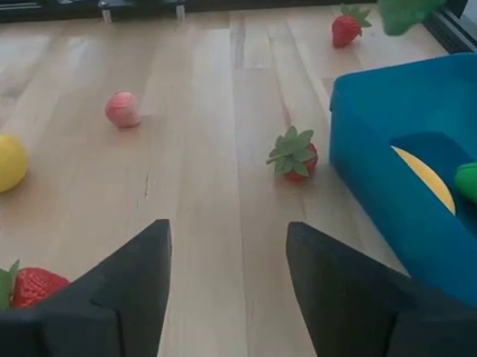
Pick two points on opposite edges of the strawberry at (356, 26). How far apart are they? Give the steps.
True size ≈ 4.5 cm
Endpoints: (332, 26), (370, 26)
Size in the image = 370 - 332 = 38 px
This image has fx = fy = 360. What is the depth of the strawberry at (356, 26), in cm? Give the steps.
Depth = focal length × true size / size in the image = 360 × 4.5 / 38 = 42.6 cm
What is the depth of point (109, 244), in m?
0.262
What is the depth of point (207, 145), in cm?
32.8
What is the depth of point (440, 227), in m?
0.188
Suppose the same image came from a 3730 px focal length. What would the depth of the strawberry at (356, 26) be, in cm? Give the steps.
Depth = focal length × true size / size in the image = 3730 × 4.5 / 38 = 441.7 cm
